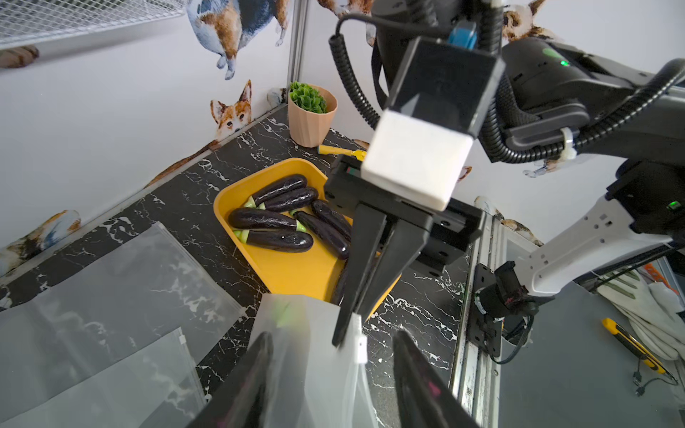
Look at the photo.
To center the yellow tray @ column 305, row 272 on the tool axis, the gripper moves 5.9 cm to the left and 24.0 cm down.
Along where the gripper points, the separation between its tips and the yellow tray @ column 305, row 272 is 31.6 cm.
